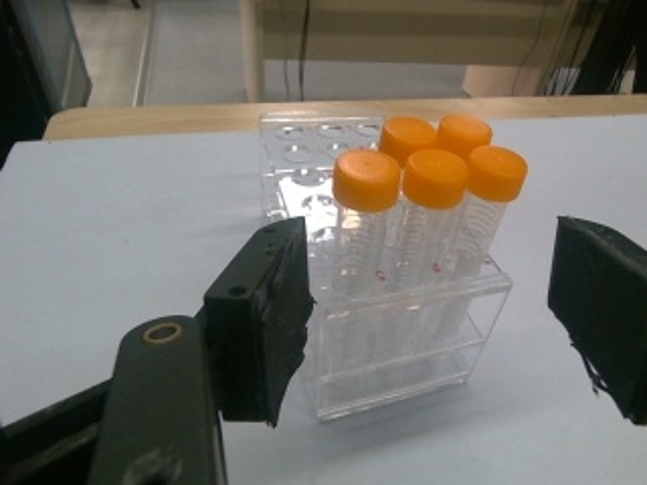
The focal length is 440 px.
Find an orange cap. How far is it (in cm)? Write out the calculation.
Pixel: (366, 174)
Endpoints: (333, 177), (398, 184)
Span in pixels = √((398 - 333)² + (184 - 177)²) = 65 px
True span ≈ 2.0 cm
Depth = focal length · true span / span in pixels = 440 · 2.0 / 65 = 13.5 cm
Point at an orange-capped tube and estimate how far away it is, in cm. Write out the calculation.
Pixel: (409, 136)
Endpoints: (381, 141), (435, 141)
Span in pixels = 435 - 381 = 54 px
True span ≈ 1.9 cm
Depth = focal length · true span / span in pixels = 440 · 1.9 / 54 = 15.5 cm
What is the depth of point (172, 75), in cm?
204.7
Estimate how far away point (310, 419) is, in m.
0.197
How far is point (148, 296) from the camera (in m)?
0.237
